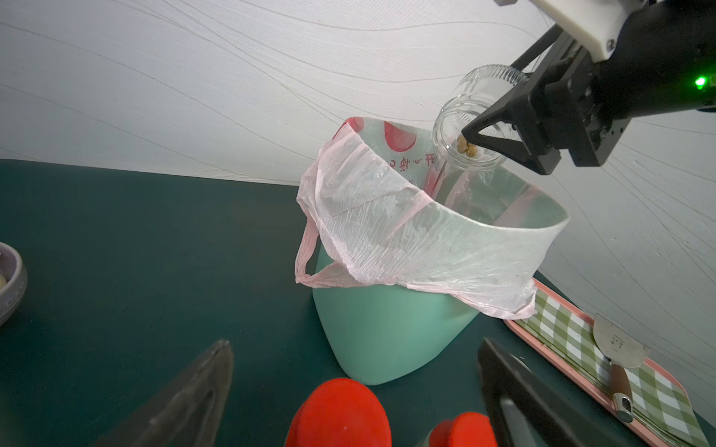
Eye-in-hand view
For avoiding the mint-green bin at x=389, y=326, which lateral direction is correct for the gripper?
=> Left.
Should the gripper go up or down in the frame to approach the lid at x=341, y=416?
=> Down.
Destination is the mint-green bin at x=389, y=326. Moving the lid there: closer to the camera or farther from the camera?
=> Farther.
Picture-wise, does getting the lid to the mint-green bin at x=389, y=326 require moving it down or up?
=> Up.
